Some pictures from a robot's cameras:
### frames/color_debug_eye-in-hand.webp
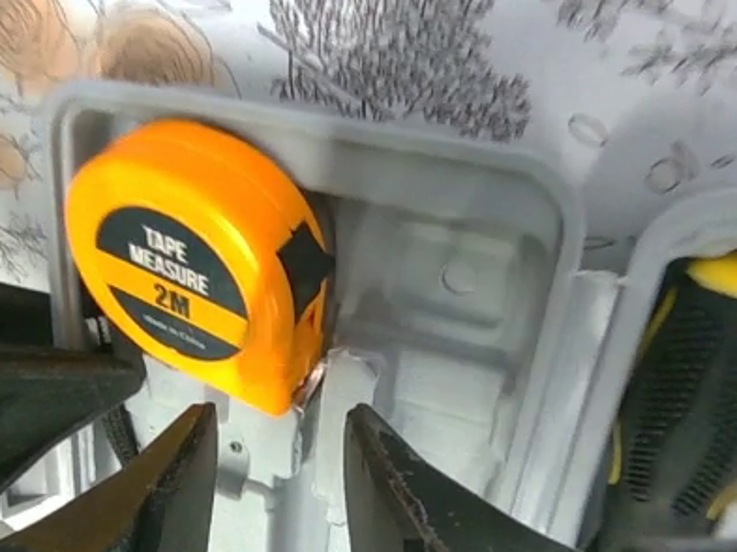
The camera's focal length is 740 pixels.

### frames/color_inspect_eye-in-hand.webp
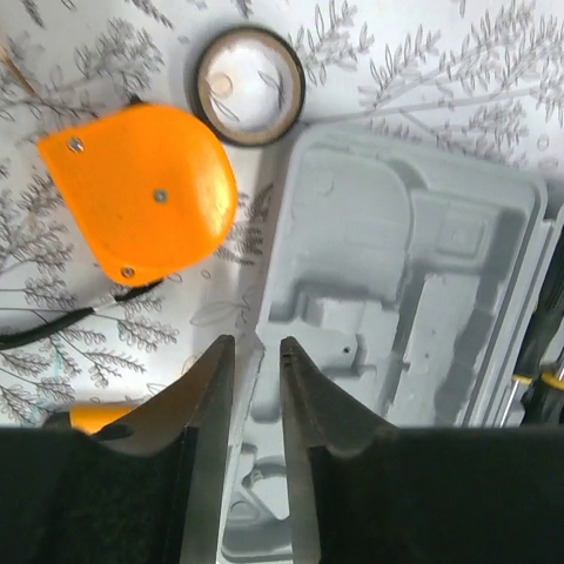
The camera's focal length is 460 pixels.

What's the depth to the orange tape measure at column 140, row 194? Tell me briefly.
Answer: It's about 15.6 centimetres away.
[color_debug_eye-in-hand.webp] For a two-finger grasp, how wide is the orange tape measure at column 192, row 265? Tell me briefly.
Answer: About 6.2 centimetres, judging by the image.
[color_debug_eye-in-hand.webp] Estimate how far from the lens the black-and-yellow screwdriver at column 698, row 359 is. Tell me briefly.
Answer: Roughly 12.2 centimetres from the viewpoint.
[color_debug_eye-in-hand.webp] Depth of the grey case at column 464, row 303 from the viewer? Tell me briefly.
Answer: 15.5 centimetres from the camera.
